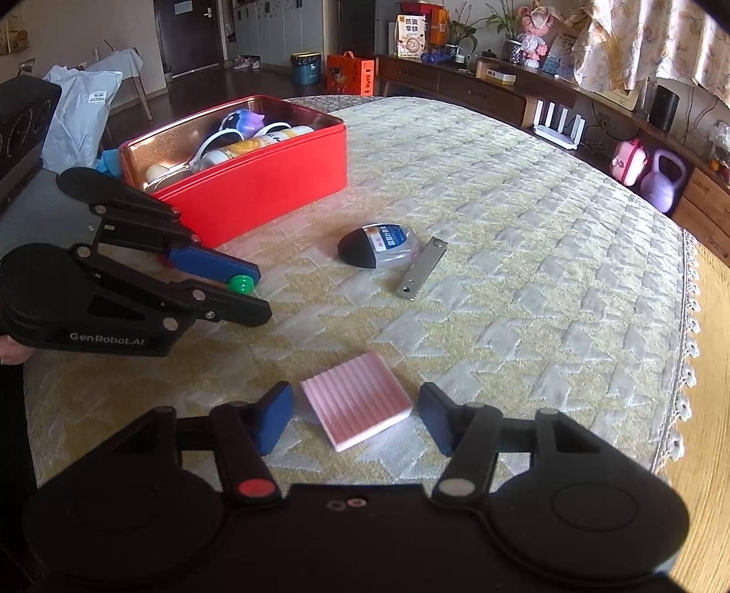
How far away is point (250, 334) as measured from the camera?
0.621 feet

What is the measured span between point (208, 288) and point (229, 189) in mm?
98

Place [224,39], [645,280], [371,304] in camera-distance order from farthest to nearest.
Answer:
1. [224,39]
2. [645,280]
3. [371,304]

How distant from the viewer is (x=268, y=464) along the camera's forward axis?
5.55 inches

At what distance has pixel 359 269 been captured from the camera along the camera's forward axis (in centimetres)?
22.4

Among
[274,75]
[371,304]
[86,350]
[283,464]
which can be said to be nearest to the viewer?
[86,350]

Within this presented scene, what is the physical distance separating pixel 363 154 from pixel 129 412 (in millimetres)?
326

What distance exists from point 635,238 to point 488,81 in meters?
1.580

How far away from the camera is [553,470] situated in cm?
5.4

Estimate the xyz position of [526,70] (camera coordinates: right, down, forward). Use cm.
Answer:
(82.1, -117.4, 119.4)

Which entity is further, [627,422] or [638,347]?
[638,347]

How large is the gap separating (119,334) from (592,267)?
317 mm

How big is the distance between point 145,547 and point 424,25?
2481mm

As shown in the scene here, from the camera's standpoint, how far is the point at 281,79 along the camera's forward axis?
2.649 metres

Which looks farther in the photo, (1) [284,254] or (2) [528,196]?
(2) [528,196]

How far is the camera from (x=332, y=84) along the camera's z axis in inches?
83.95

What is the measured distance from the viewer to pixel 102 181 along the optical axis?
0.495ft

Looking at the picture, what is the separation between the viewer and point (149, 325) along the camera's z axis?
4.68 inches

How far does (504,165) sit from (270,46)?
3877 millimetres

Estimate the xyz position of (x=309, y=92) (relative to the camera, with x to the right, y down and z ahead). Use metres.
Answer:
(-0.378, -1.683, 2.208)

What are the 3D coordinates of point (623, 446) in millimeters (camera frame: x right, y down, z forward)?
(150, 77, 138)

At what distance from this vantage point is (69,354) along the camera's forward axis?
0.173 metres

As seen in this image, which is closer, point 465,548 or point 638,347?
point 465,548
